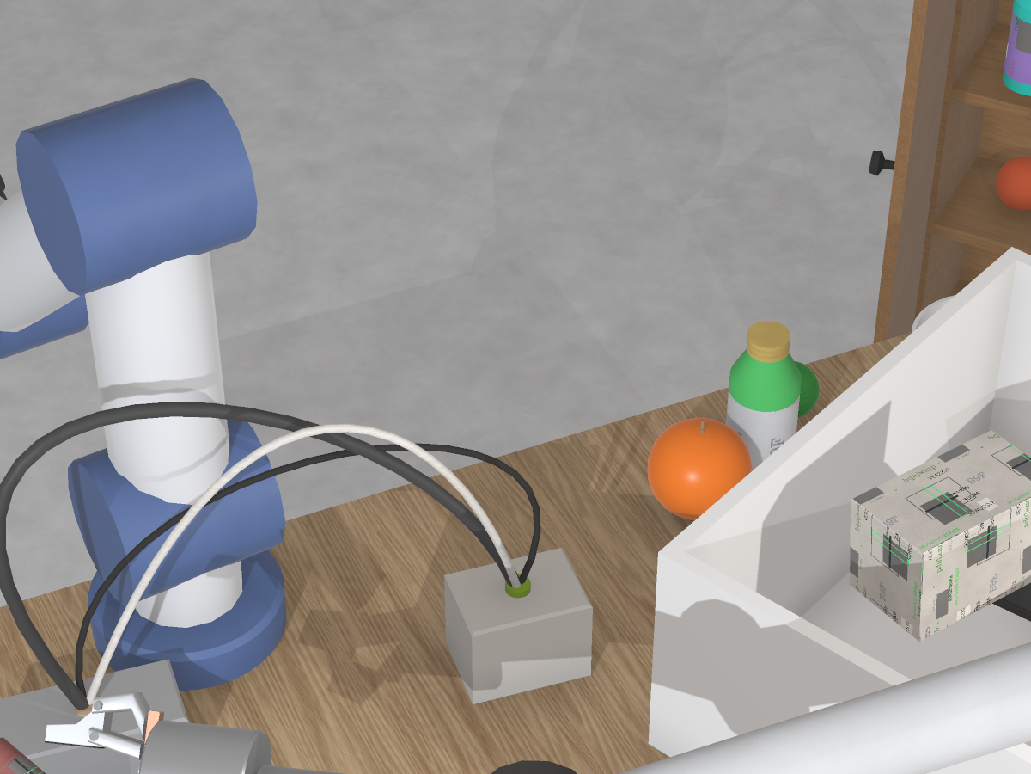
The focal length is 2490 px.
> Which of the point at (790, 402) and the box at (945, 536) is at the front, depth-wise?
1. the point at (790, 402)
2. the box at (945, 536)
2
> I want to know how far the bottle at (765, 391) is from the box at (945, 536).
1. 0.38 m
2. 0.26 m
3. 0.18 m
2
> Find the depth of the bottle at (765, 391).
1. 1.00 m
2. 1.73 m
2
